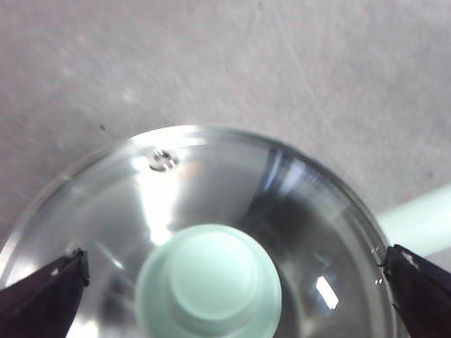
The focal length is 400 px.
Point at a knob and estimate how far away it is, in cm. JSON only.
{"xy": [209, 295], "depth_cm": 11.6}
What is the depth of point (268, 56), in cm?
41.3
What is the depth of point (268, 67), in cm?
40.5
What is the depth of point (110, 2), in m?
0.42
